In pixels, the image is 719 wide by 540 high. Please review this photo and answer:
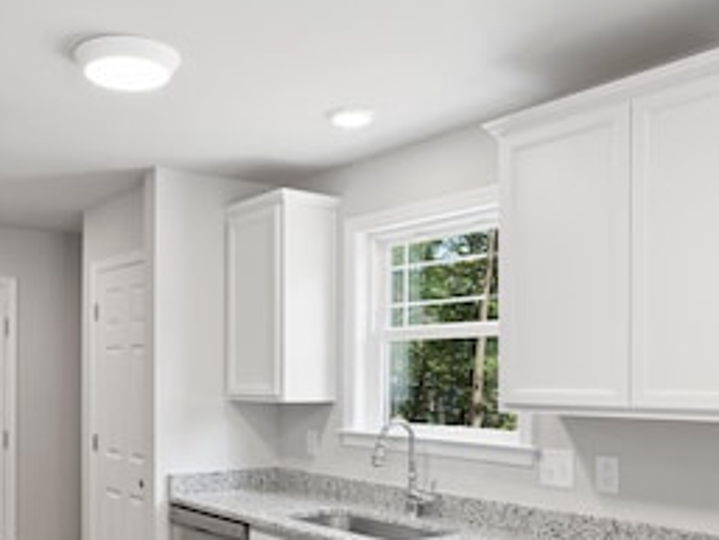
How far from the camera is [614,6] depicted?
244cm

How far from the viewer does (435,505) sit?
10.8 ft

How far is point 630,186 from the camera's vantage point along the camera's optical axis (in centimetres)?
251

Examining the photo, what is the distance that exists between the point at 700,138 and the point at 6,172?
9.61ft

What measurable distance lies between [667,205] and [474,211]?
1092mm

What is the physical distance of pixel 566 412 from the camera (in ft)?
8.63

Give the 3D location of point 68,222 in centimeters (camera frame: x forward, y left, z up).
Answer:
(507, 180, 29)

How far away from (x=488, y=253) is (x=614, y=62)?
91 centimetres

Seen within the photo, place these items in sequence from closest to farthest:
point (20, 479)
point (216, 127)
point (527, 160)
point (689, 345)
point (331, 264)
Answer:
point (689, 345)
point (527, 160)
point (216, 127)
point (331, 264)
point (20, 479)

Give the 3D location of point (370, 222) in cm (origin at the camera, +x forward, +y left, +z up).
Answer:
(381, -3, 19)

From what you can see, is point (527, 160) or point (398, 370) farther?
point (398, 370)

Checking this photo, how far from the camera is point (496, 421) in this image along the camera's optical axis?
3.35m

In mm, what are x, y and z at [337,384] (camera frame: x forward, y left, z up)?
(3840, 113, -533)

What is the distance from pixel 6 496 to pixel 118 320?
1.59 meters

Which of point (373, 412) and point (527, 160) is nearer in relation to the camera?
point (527, 160)

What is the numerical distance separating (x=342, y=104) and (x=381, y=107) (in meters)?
0.15

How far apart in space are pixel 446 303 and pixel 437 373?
295 millimetres

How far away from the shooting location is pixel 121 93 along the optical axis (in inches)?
114

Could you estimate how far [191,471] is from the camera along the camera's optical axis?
379 cm

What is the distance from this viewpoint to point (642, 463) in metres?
2.73

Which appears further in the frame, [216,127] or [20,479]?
[20,479]

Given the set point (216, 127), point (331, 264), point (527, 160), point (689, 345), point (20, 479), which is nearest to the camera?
point (689, 345)

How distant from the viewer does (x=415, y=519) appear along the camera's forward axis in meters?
3.29
